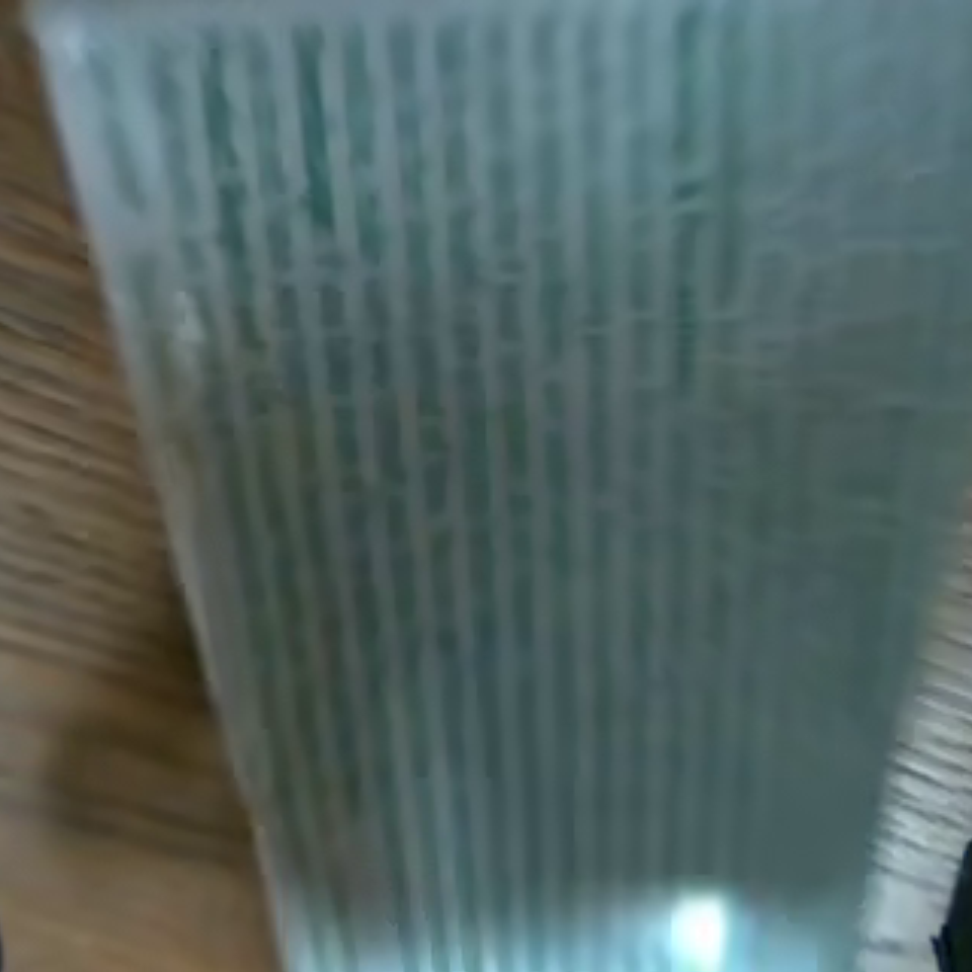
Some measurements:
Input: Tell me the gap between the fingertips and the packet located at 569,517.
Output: Around 1.5 inches to the packet located at 569,517.
